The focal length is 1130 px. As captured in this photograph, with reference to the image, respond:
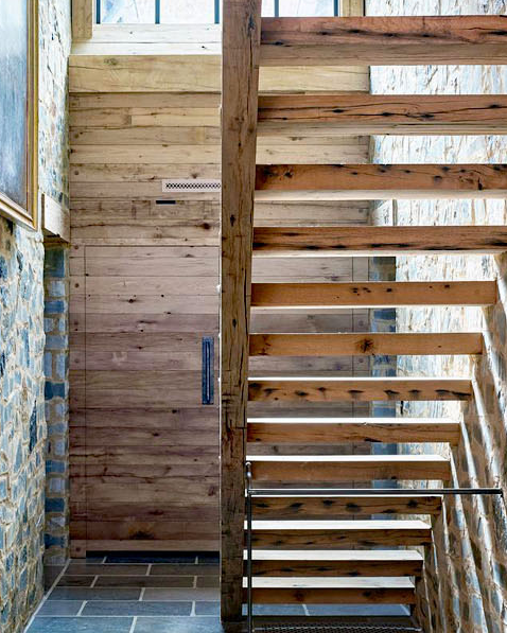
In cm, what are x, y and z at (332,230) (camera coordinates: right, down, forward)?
(26, -28, 366)

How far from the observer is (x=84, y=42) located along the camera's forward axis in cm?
658

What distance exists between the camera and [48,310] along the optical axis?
21.1 ft

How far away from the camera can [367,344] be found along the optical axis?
402 cm

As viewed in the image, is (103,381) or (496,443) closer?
(496,443)

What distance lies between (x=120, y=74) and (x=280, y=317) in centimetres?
170

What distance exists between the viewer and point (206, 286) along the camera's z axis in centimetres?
650

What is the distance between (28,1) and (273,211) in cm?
239

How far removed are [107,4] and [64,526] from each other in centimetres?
305

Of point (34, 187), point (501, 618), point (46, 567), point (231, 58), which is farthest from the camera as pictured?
point (46, 567)

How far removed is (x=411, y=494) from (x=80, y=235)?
3251 mm

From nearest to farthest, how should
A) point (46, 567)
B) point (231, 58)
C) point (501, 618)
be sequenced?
point (231, 58), point (501, 618), point (46, 567)

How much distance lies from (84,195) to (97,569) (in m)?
2.06

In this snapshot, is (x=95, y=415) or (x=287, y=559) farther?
(x=95, y=415)

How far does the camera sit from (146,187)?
6480mm

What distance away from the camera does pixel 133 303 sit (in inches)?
256

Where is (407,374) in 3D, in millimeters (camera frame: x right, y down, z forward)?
(771, 284, 5745)

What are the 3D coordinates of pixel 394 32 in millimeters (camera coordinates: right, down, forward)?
(372, -748, 2920)

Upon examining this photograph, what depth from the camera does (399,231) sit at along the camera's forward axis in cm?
361

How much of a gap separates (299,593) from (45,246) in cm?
244

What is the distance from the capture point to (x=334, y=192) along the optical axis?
11.7ft

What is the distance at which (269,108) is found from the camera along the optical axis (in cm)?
326
